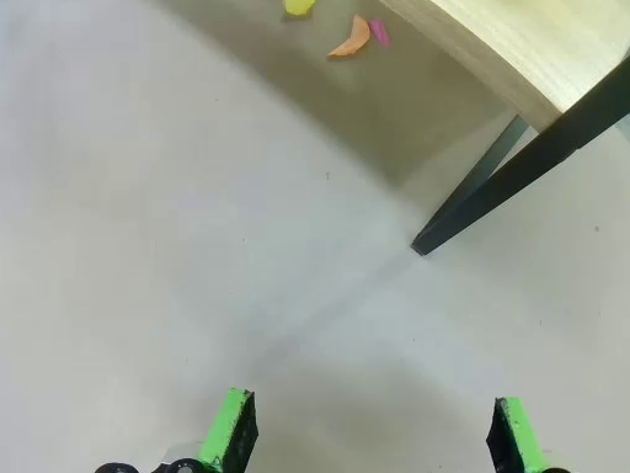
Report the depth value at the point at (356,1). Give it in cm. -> 30.6 cm.
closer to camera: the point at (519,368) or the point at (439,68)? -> The point at (519,368).
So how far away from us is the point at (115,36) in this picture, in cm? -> 28.9 cm.
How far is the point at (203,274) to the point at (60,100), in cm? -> 17.1 cm.
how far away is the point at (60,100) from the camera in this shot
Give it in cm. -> 27.5 cm.
